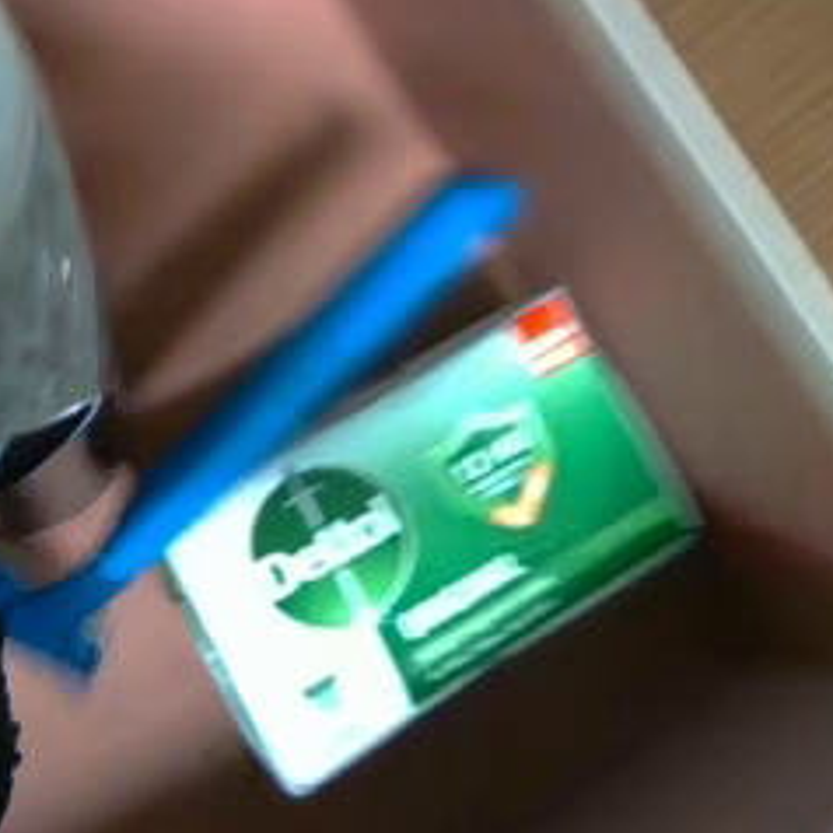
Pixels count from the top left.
length (the green soap packet) ... 0.089 m.
the green soap packet width across ... 0.050 m.
